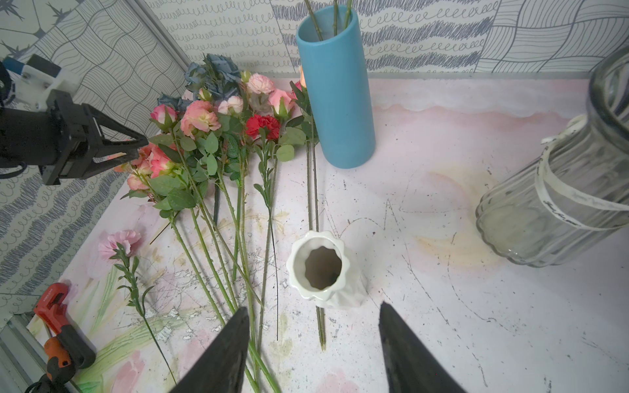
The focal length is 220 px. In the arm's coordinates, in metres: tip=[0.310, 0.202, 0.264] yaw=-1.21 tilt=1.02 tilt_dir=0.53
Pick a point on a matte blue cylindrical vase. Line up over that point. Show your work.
Matte blue cylindrical vase: at (333, 58)
Going straight down, the gripper lands at: (359, 328)
Error right in the image ≈ 0.013 m (measured in the arm's xy plane; from this camera angle, the point appears left of the landing spot)
Error up in the image ≈ 0.238 m
Image right, in the arm's axes = (cos(yaw), sin(yaw)) = (cos(-1.21), sin(-1.21)) = (0.353, -0.936)
Image up, in the arm's axes = (-sin(yaw), cos(yaw)) = (0.936, 0.353)
Move = error right × image right + error up × image up = 0.013 × (0.353, -0.936) + 0.238 × (0.936, 0.353) = (0.227, 0.072) m
Target = tip + move = (0.310, 0.202) + (0.227, 0.072) = (0.537, 0.274) m
Distance to move = √(0.227² + 0.072²) = 0.238 m
Already lined up (within 0.02 m)? 0.238 ≥ 0.02, so no
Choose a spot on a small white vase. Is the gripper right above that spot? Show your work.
Small white vase: at (339, 290)
Going straight down, the gripper lands at: (359, 328)
Error right in the image ≈ 0.001 m
Error up in the image ≈ 0.021 m
Image right, in the arm's axes = (cos(yaw), sin(yaw)) = (cos(-1.21), sin(-1.21)) = (0.353, -0.936)
Image up, in the arm's axes = (-sin(yaw), cos(yaw)) = (0.936, 0.353)
Move = error right × image right + error up × image up = 0.001 × (0.353, -0.936) + 0.021 × (0.936, 0.353) = (0.020, 0.006) m
Target = tip + move = (0.310, 0.202) + (0.020, 0.006) = (0.330, 0.208) m
Distance to move = √(0.020² + 0.006²) = 0.021 m
Lined up (within 0.02 m)? 0.021 ≥ 0.02, so no
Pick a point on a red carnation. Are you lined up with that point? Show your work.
Red carnation: at (256, 121)
Going straight down, the gripper lands at: (359, 328)
Error right in the image ≈ -0.161 m
Error up in the image ≈ 0.331 m
Image right, in the arm's axes = (cos(yaw), sin(yaw)) = (cos(-1.21), sin(-1.21)) = (0.353, -0.936)
Image up, in the arm's axes = (-sin(yaw), cos(yaw)) = (0.936, 0.353)
Move = error right × image right + error up × image up = -0.161 × (0.353, -0.936) + 0.331 × (0.936, 0.353) = (0.253, 0.268) m
Target = tip + move = (0.310, 0.202) + (0.253, 0.268) = (0.563, 0.470) m
Distance to move = √(0.253² + 0.268²) = 0.369 m
Lined up (within 0.02 m)? 0.369 ≥ 0.02, so no
